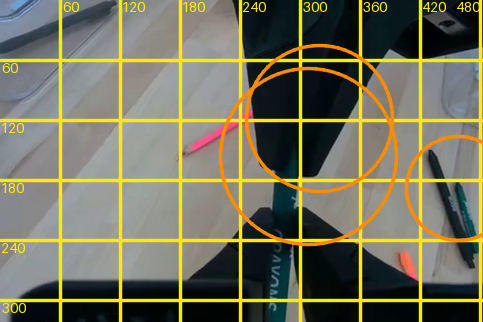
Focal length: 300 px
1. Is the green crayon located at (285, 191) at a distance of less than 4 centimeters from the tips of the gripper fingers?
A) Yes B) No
A
